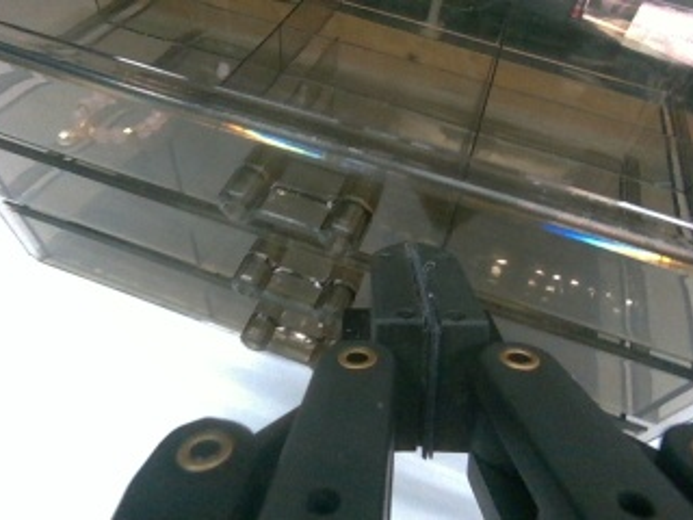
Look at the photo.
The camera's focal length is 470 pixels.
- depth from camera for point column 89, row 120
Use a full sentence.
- Measured from the camera, point column 89, row 120 is 12.2 cm away.
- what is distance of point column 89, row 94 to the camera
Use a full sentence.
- The picture puts point column 89, row 94 at a depth of 11.5 cm.
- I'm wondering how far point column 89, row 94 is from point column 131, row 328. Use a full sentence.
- Between point column 131, row 328 and point column 89, row 94, the distance is 9.6 cm.
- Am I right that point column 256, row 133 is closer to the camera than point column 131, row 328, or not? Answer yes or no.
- yes
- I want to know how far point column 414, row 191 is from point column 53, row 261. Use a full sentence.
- The straight-line distance between point column 414, row 191 and point column 53, row 261 is 15.9 cm.
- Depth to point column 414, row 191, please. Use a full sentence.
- From the lens, point column 414, row 191 is about 10.2 cm away.
